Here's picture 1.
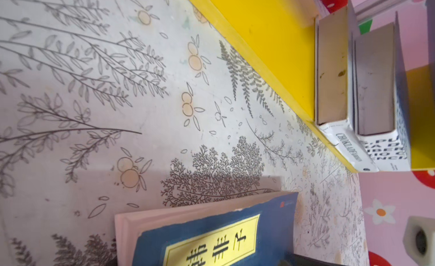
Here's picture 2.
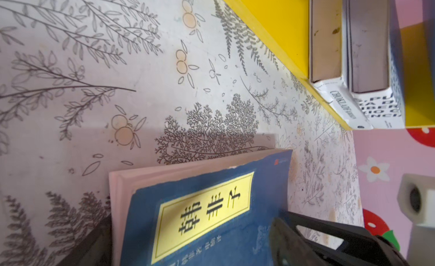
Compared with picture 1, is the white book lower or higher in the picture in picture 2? higher
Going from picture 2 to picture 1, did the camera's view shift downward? no
